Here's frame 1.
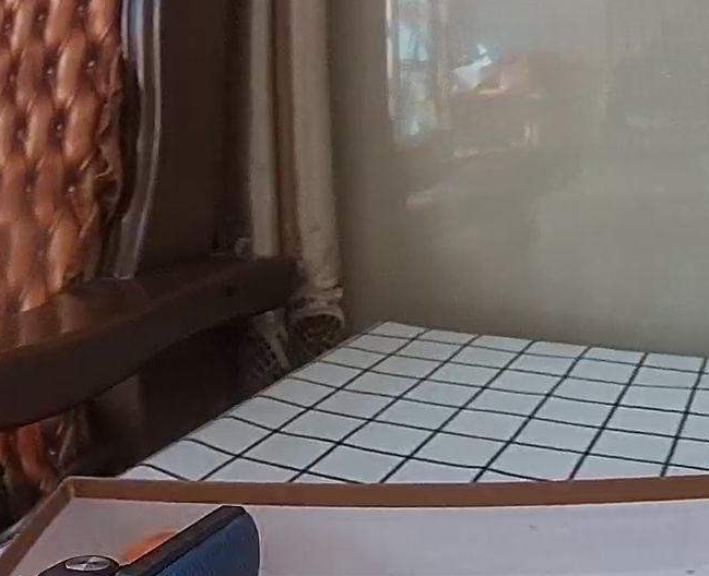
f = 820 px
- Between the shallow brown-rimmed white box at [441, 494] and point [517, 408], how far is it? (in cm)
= 20.9
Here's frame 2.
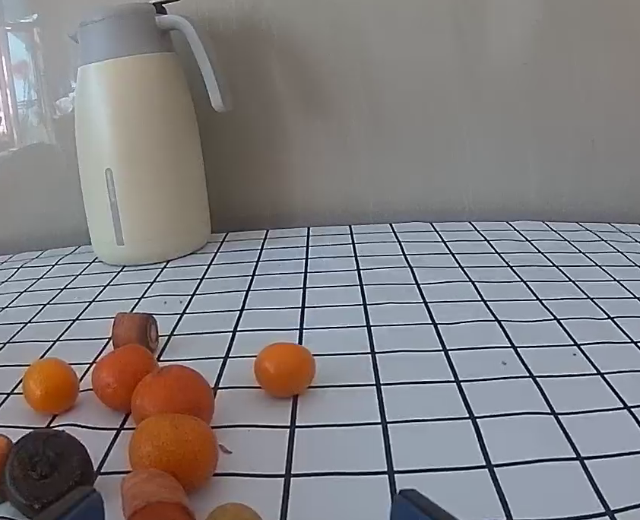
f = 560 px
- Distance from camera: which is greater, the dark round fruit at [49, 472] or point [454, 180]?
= point [454, 180]
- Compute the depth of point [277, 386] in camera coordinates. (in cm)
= 29.8
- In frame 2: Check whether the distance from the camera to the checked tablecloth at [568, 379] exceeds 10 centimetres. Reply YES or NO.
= YES.
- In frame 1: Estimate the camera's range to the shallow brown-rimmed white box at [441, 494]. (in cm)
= 32.5
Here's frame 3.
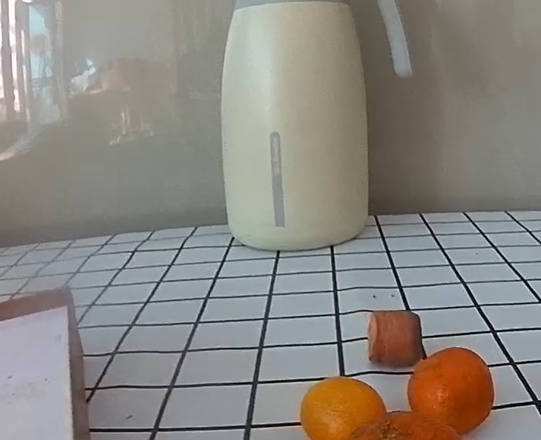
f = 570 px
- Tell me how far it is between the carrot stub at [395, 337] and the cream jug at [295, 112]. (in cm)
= 24.1
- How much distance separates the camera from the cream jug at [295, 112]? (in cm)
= 46.5
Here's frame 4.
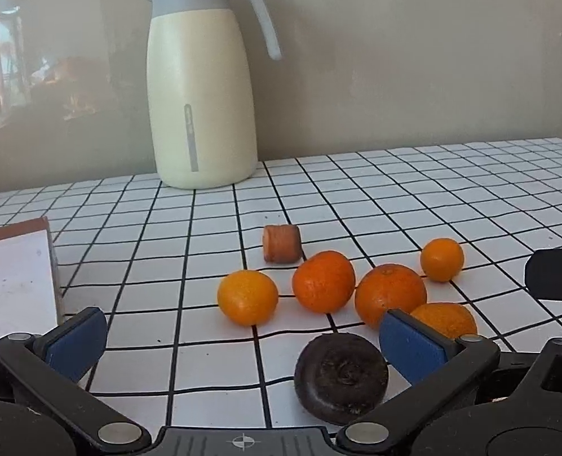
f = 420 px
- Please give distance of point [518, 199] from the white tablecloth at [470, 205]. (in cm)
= 6.6
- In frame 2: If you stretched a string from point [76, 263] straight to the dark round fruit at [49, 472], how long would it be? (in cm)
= 41.6
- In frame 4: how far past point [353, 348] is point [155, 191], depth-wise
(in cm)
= 32.5
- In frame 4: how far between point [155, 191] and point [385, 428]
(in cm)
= 48.5
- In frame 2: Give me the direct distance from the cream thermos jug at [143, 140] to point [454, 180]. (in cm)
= 35.8
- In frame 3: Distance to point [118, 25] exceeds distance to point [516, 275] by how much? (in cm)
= 19.5
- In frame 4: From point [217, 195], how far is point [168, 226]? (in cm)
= 9.1
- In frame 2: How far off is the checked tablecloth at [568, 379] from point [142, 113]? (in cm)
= 43.8
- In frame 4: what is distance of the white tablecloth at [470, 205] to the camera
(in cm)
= 40.6
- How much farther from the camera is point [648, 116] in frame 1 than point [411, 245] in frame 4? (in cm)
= 26.8
